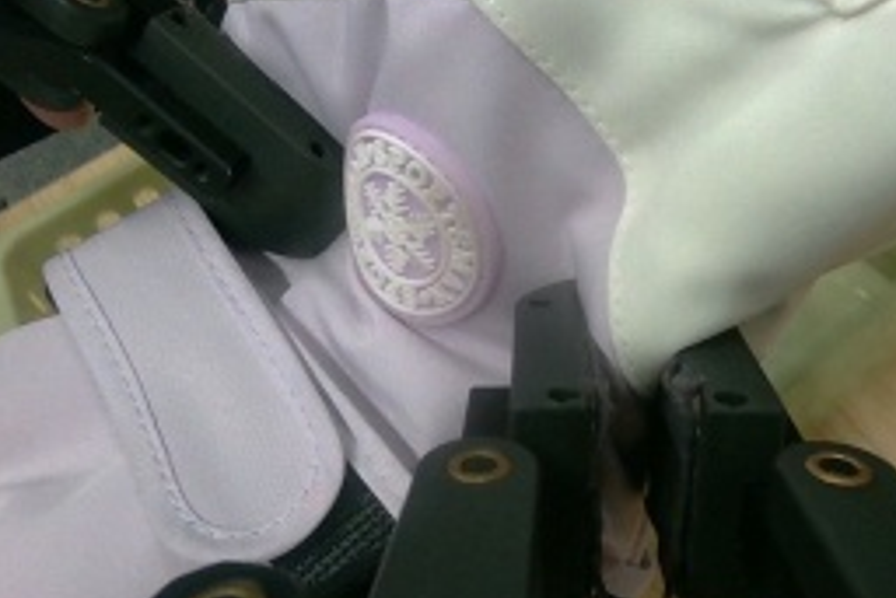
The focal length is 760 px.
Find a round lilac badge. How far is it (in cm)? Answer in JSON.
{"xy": [421, 236], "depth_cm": 9.5}
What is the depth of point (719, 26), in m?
0.079
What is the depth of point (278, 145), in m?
0.099
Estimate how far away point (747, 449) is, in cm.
7.7
